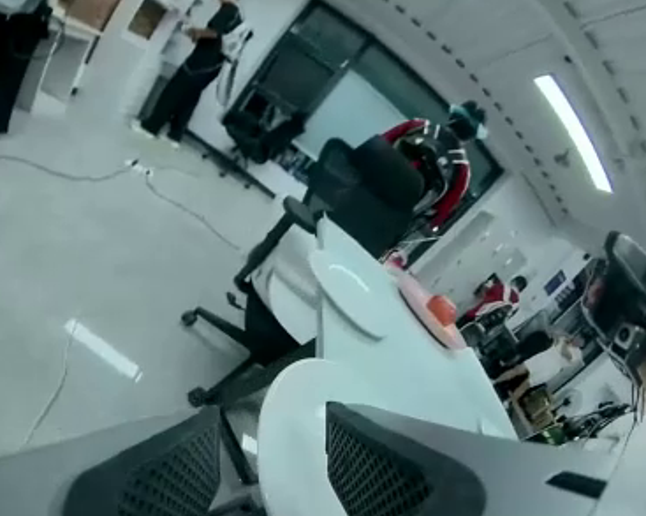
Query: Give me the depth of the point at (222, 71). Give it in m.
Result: 2.17m
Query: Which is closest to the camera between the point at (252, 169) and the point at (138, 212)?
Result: the point at (138, 212)
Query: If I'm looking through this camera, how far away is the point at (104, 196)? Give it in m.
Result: 1.16m
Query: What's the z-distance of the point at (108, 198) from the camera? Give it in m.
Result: 1.18m
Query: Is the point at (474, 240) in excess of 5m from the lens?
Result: nope
